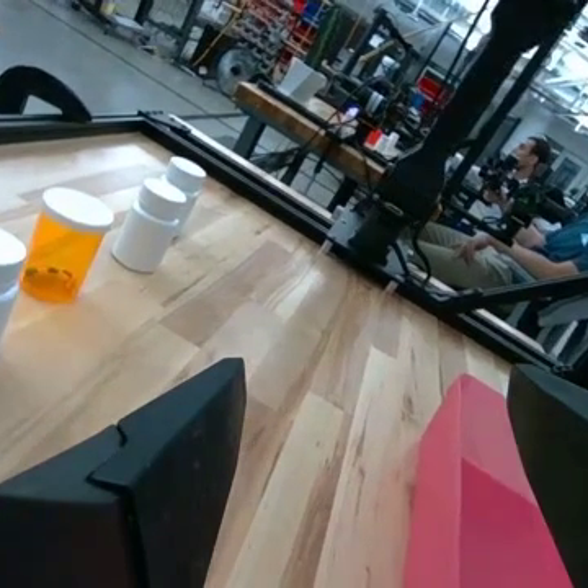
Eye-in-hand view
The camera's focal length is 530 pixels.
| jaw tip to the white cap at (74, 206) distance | 302 millimeters. |
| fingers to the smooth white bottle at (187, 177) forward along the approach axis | 388 millimeters. |
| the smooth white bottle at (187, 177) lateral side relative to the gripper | Left. |
